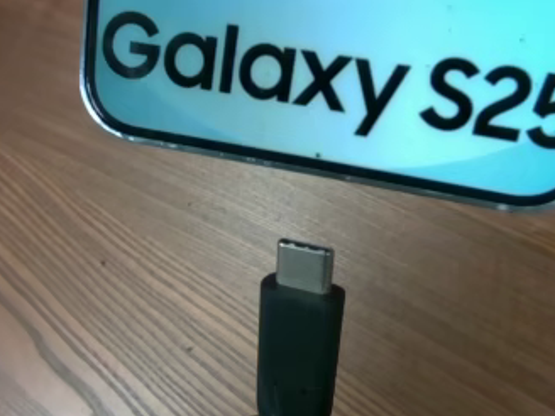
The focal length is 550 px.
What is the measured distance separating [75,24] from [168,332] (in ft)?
1.005

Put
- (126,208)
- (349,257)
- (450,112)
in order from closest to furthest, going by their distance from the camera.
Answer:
(450,112) → (349,257) → (126,208)

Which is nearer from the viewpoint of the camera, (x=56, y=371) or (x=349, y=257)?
(x=349, y=257)

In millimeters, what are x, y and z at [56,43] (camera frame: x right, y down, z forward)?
(-202, -151, 517)

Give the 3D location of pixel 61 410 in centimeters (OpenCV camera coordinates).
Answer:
(-16.0, 15.0, 40.0)

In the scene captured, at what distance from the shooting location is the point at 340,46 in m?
0.067

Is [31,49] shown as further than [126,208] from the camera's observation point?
Yes

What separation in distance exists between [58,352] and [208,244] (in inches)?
5.78

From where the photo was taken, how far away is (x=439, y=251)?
0.335 meters

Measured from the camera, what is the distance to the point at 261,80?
0.070 metres

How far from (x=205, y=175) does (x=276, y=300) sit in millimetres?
339

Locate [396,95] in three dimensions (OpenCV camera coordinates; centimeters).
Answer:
(1.4, -1.3, 6.6)

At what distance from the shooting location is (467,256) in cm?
32.8

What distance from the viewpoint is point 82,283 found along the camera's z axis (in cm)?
42.7

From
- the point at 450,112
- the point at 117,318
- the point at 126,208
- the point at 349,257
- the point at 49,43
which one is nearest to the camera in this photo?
the point at 450,112

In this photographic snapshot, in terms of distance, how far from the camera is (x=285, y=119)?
0.070 meters

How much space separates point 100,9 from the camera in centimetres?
7.5

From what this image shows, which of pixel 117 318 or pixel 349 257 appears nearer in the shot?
pixel 349 257

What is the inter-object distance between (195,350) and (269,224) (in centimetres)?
10.1

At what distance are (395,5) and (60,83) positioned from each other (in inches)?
19.28

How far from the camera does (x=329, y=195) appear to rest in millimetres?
372

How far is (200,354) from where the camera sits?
1.221 feet

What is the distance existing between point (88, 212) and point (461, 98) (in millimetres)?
419
